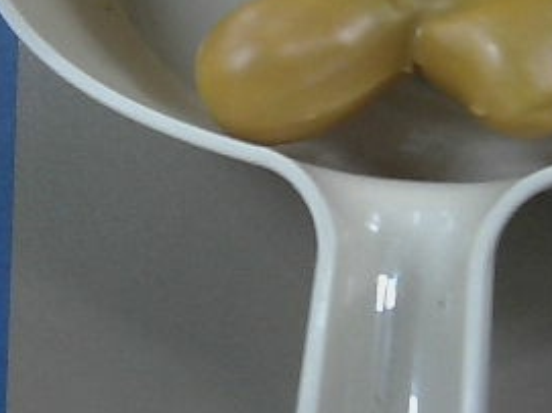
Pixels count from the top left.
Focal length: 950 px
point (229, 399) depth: 23.3 cm
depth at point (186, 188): 24.3 cm
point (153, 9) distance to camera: 24.6 cm
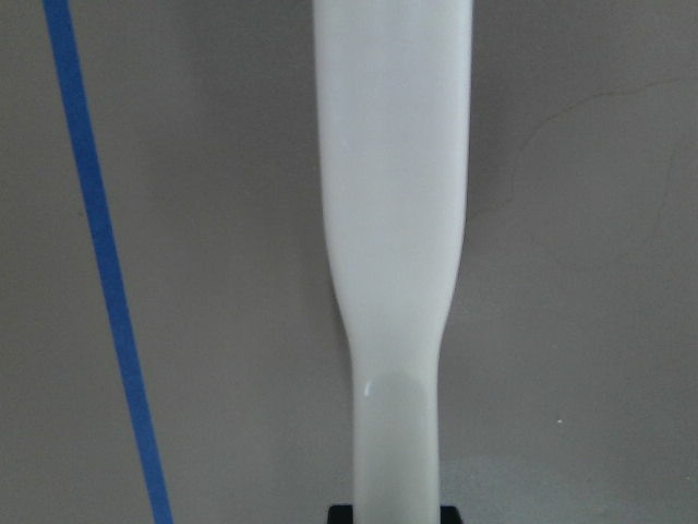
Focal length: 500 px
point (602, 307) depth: 21.7 cm
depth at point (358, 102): 11.8 cm
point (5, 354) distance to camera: 23.7 cm
